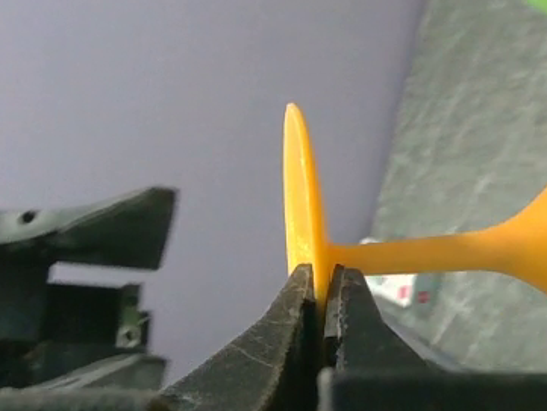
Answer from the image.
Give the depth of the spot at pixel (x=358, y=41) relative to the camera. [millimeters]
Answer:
Roughly 784 millimeters.
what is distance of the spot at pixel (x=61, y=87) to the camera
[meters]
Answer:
Roughly 0.689 meters.
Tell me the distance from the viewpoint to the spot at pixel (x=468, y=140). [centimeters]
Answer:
Roughly 66.0 centimeters.
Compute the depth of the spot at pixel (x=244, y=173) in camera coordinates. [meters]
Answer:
Roughly 0.770 meters.
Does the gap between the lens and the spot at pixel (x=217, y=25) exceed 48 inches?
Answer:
Nope.
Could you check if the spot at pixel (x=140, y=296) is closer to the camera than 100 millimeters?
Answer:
Nope.
